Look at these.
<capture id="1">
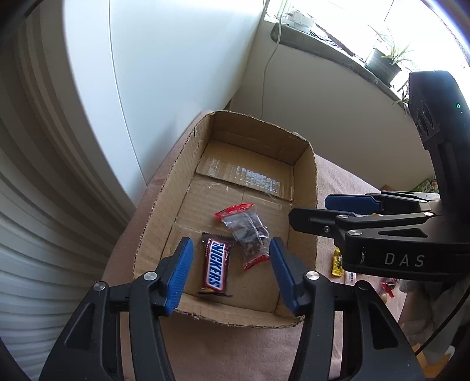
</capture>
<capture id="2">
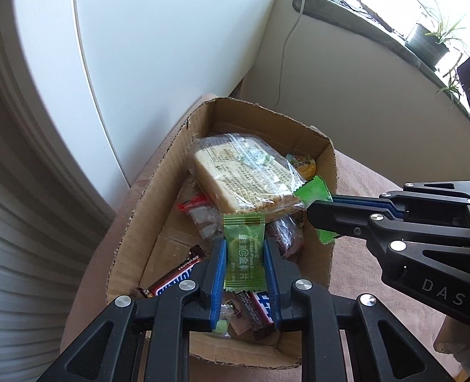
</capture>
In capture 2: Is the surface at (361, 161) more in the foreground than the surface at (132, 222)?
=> no
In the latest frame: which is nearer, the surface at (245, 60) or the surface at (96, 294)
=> the surface at (96, 294)
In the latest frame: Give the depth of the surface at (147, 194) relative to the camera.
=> 170 mm
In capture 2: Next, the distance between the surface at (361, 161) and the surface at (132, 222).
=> 887 mm
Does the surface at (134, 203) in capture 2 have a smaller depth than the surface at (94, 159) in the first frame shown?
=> no
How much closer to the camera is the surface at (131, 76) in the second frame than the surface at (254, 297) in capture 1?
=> 44 mm
